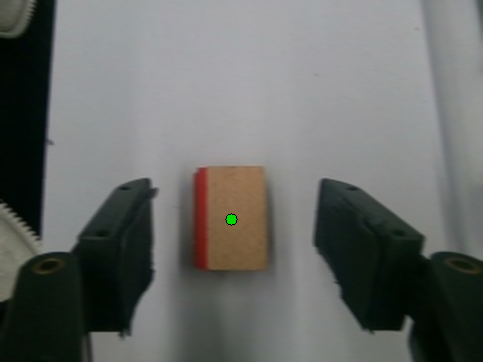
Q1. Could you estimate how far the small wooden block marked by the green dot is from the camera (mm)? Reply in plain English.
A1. The distance from the camera to the small wooden block marked by the green dot is 111 mm.

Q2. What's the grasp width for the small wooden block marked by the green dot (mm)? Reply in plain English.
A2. For the small wooden block marked by the green dot, the width is 25 mm.

